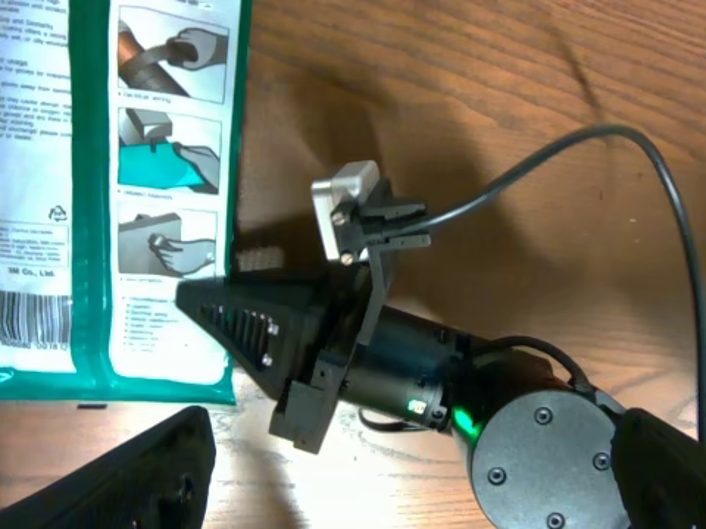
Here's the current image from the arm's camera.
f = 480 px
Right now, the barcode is 26 cm from the gripper tips.
